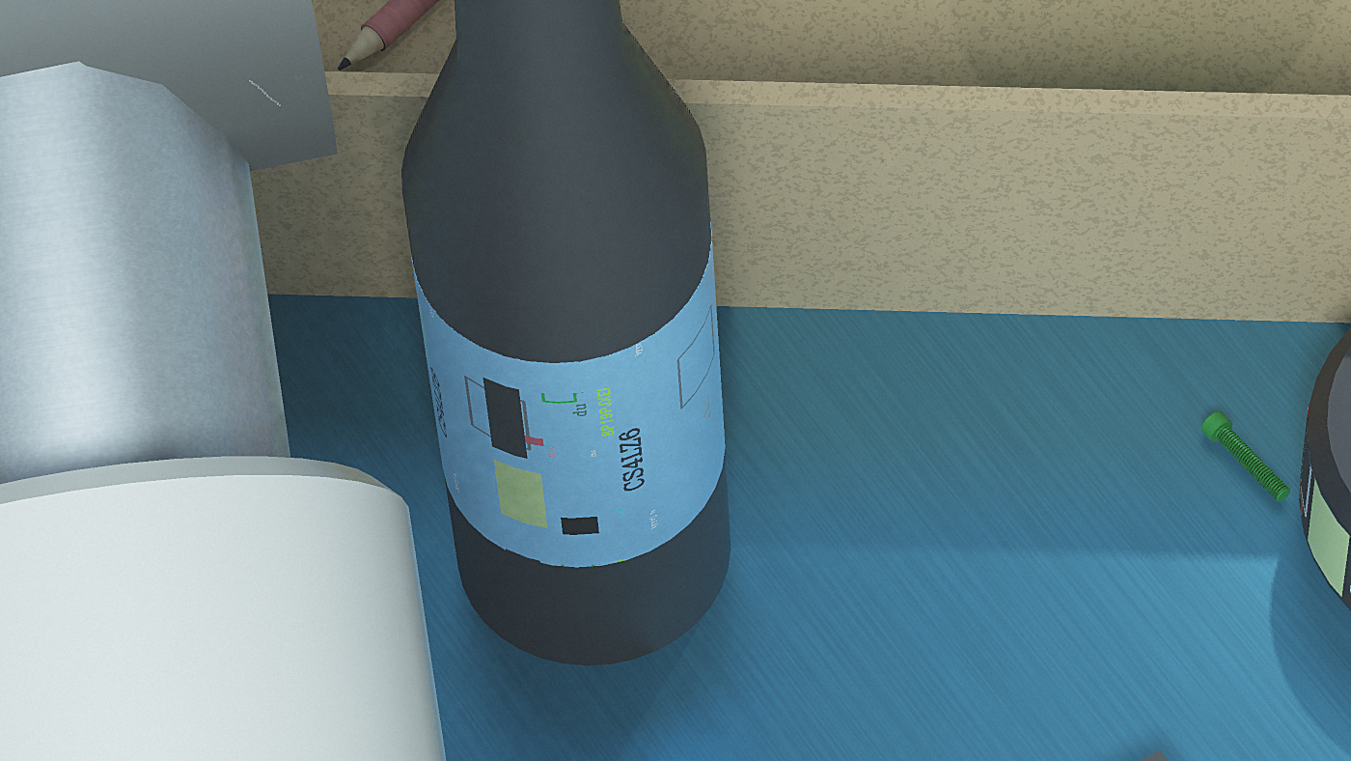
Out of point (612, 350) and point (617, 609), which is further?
point (617, 609)

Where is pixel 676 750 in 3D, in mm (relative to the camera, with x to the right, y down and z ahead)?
(0, 79, 1048)

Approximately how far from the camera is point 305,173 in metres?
1.08

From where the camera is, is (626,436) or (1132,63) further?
(1132,63)

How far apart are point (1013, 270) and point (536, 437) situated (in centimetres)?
15.2

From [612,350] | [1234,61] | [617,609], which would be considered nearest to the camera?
[612,350]

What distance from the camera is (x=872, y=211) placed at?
3.539 ft

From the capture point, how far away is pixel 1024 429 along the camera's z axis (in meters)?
1.09

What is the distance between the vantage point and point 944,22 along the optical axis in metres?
1.15

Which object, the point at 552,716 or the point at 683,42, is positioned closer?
the point at 552,716

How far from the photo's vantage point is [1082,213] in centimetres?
107.5

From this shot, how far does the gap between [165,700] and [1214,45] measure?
0.64 m

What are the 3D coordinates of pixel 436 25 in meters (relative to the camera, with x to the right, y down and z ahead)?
(-0.056, -0.083, 1.158)

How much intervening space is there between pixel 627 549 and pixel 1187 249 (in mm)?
150

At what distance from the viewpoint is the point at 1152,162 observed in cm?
105.8

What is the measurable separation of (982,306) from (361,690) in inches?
22.03

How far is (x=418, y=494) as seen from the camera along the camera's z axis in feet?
3.57

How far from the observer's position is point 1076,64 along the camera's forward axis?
1143mm

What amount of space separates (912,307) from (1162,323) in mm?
56

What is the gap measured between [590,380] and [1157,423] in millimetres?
171

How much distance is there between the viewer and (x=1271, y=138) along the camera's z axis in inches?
41.27

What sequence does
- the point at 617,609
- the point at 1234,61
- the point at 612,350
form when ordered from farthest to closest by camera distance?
the point at 1234,61 → the point at 617,609 → the point at 612,350

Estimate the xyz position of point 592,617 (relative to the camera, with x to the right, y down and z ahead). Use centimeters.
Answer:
(-1.7, 5.0, 104.4)
